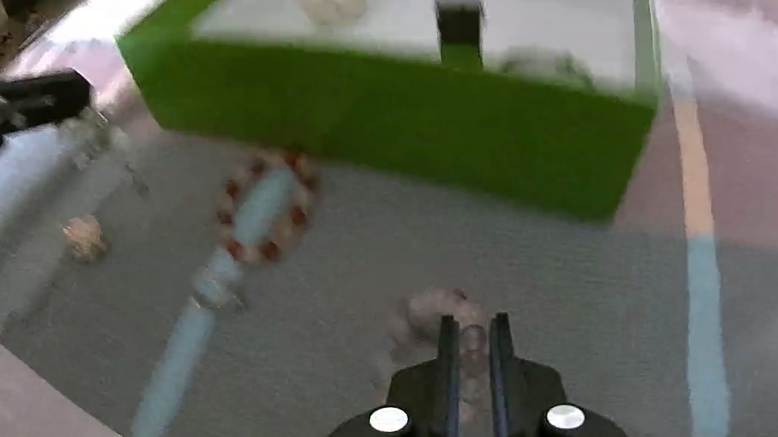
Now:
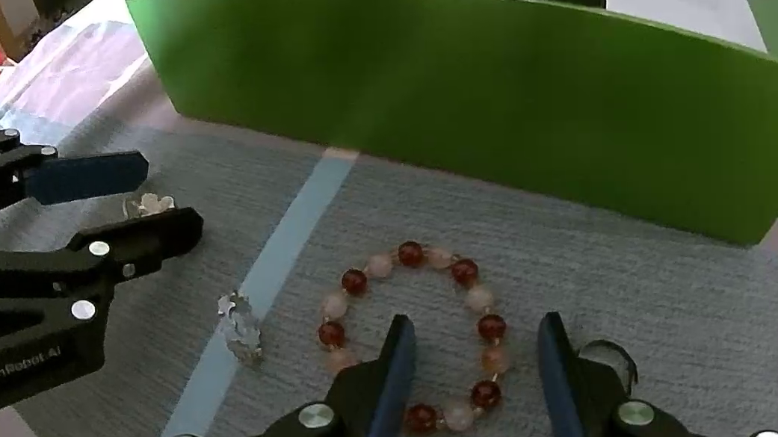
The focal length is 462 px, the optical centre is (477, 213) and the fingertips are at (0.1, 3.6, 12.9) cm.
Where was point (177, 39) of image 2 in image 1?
[154, 74]
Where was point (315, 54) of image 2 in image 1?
[263, 89]
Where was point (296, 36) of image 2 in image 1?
[247, 78]
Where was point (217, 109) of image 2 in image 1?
[190, 124]
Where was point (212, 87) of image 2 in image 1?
[184, 109]
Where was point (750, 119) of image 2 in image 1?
[583, 131]
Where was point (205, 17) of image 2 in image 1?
[176, 61]
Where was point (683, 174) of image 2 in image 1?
[536, 170]
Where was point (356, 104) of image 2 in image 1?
[296, 123]
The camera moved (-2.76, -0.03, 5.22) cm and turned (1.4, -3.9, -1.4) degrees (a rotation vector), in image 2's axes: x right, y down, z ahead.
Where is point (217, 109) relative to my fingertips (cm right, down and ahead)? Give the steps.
Match in image 1: (190, 124)
Lens distortion: too large to triangulate
Depth by eye: about 18.5 cm
Right of the camera: about -12.0 cm
Down from the camera: about -4.8 cm
From the fingertips = (right, down, depth) - fingertips = (-12.0, -4.8, 18.5) - (0.1, 3.6, 12.9) = (-12.1, -8.4, 5.6) cm
Would the fingertips close on that exact spot? no
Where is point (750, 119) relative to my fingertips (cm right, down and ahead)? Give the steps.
Match in image 1: (583, 131)
Lens distortion: too large to triangulate
Depth by eye: about 11.0 cm
Right of the camera: about 7.6 cm
Down from the camera: about -2.6 cm
From the fingertips = (right, down, depth) - fingertips = (7.6, -2.6, 11.0) - (0.1, 3.6, 12.9) = (7.5, -6.2, -1.9) cm
Would the fingertips close on that exact spot? no
